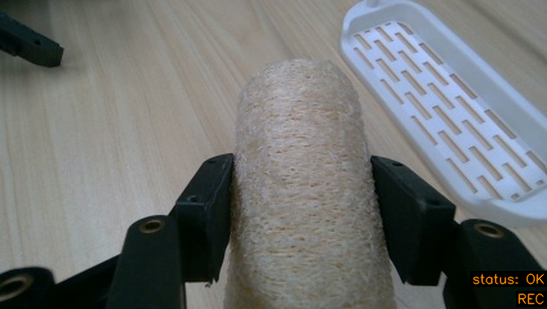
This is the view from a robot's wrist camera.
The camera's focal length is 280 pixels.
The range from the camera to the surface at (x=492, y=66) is 0.19 m.
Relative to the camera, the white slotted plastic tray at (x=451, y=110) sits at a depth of 0.17 m.
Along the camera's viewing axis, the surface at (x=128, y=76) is 0.19 m out.
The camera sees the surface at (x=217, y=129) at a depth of 0.17 m.
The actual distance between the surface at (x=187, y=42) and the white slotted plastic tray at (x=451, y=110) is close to 0.18 m.
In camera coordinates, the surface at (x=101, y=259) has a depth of 0.13 m.
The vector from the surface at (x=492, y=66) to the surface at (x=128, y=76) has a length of 0.25 m.
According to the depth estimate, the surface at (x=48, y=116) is 0.17 m from the camera.
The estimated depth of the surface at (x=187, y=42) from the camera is 0.20 m.
